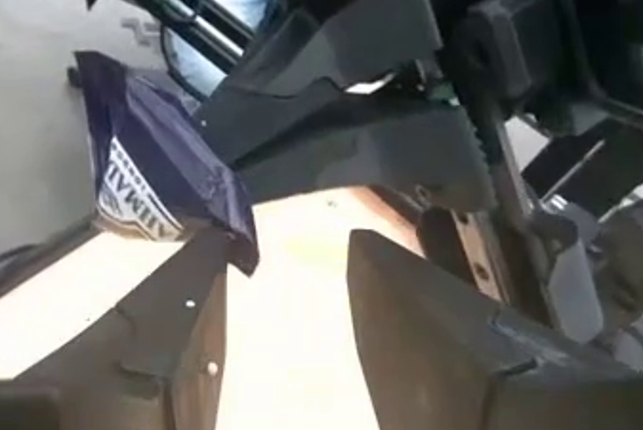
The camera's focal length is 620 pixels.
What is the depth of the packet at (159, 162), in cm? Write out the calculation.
True span ~ 2.5 cm
Endpoints: (94, 171), (217, 155)
Apparent span = sqrt((217 - 94)**2 + (171 - 155)**2) = 124 px
Depth = focal length * true span / apparent span = 620 * 2.5 / 124 = 12.5 cm
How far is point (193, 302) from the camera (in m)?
0.074
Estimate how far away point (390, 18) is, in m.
0.136
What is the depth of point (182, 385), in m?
0.061
